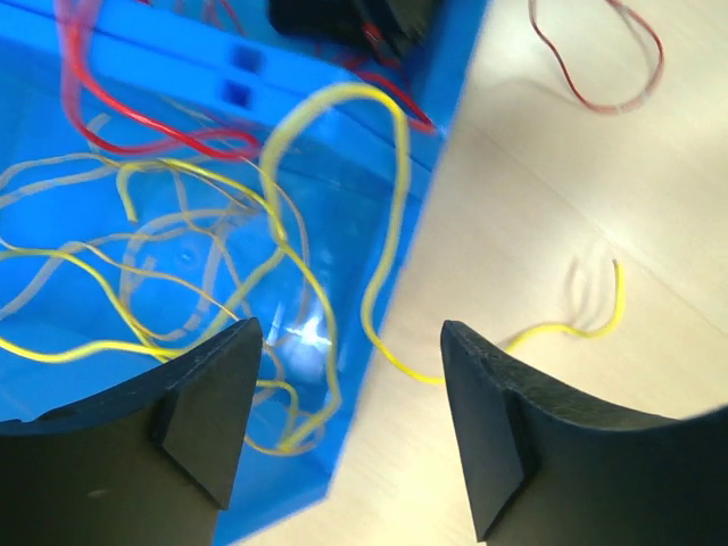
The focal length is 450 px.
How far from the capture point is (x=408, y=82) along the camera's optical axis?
21.9 centimetres

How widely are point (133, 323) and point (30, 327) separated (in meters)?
0.06

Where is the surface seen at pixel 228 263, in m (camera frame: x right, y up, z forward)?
(-0.078, 0.009, 0.250)

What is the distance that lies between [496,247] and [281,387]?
14.4 centimetres

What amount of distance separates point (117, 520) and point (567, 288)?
0.23m

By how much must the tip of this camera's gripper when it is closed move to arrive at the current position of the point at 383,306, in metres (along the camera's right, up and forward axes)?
(0.013, 0.004, 0.054)

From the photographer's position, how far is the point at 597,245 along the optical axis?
23.9 cm

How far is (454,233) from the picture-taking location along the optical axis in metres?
0.24

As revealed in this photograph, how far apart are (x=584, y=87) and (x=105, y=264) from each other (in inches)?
11.05

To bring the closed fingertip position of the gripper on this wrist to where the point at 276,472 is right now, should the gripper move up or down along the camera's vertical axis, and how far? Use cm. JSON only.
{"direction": "down", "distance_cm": 7.3}

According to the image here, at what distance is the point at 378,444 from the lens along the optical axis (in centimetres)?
25.7

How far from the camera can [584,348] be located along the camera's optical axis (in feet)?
0.80

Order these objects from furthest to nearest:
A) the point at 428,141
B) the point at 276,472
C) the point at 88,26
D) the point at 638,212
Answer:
the point at 638,212
the point at 276,472
the point at 428,141
the point at 88,26

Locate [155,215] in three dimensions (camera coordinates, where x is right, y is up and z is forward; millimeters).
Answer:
(-119, 36, 249)

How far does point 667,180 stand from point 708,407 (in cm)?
12.7

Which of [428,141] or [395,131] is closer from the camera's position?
[395,131]

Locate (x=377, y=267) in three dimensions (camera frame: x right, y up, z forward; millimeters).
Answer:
(4, 5, 195)

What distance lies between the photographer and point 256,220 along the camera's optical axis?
247 mm

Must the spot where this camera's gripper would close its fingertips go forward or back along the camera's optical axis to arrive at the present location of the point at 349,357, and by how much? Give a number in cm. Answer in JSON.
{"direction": "forward", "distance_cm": 5.2}

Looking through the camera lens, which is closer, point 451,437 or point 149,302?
point 451,437

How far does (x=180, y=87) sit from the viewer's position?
13.7 cm

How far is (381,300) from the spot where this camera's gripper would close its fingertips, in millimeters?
56

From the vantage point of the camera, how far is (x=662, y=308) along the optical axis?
24.0 cm

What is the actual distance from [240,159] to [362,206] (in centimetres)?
7.0

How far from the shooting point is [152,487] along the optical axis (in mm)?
63

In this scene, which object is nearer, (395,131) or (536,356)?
(395,131)

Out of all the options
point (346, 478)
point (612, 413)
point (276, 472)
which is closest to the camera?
point (612, 413)
